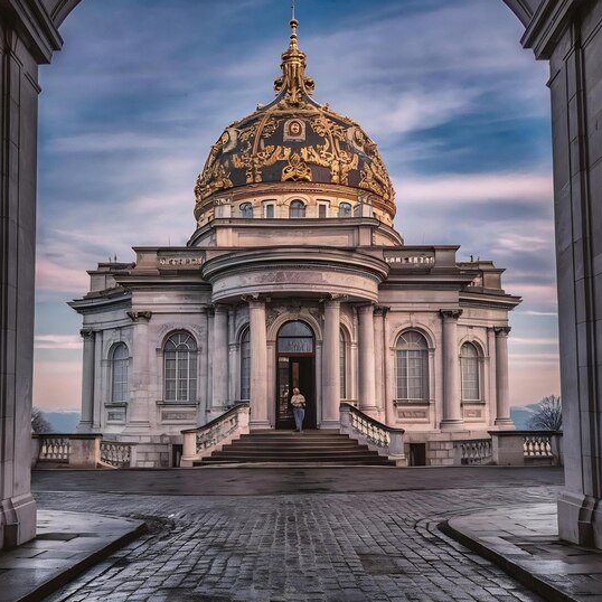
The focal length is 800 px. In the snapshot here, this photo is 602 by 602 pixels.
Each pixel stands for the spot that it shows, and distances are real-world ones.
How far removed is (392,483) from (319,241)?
16742 millimetres

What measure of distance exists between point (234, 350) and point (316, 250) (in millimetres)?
5803

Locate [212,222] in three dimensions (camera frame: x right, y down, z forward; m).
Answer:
(-4.08, -3.61, 36.78)

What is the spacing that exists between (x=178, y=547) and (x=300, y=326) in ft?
70.6

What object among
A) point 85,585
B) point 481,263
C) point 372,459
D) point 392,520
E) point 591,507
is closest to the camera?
point 85,585

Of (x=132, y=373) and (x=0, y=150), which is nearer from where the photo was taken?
(x=0, y=150)

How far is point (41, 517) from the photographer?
40.2 feet

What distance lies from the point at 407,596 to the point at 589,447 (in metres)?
3.29

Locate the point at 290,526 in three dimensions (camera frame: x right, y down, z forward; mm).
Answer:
(-159, 3371, 11932)

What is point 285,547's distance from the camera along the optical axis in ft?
33.0

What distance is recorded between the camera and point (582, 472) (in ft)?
31.4

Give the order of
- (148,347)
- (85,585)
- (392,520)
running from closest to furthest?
(85,585)
(392,520)
(148,347)

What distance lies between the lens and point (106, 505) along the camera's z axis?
14979mm

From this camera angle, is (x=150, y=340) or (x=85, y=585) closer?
(x=85, y=585)

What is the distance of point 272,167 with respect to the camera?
3861 centimetres

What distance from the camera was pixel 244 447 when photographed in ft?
88.5

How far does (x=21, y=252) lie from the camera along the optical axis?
390 inches

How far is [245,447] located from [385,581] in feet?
62.8

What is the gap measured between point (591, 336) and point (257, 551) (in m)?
4.77

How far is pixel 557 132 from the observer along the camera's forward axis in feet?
35.3

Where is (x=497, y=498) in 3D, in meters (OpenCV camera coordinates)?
(3.87, 3.89, 15.77)

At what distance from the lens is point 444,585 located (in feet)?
26.1

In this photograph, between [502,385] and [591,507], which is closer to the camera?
[591,507]
